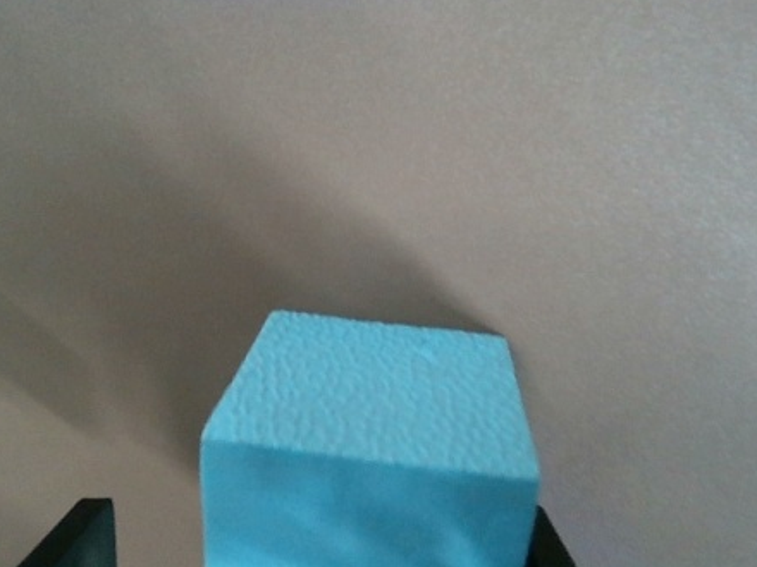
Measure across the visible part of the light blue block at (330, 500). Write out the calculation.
Real span ≈ 5.8 cm
Opposite edges: (202, 500), (537, 500)
Apparent span = 537 - 202 = 335 px
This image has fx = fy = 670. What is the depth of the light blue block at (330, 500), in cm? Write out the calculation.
Depth = focal length * real span / apparent span = 670 * 5.8 / 335 = 11.6 cm
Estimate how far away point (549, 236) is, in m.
0.15
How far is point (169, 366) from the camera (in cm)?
17.6
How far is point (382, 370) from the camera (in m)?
0.14
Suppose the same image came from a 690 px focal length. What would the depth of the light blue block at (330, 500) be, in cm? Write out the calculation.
Depth = focal length * real span / apparent span = 690 * 5.8 / 335 = 11.9 cm
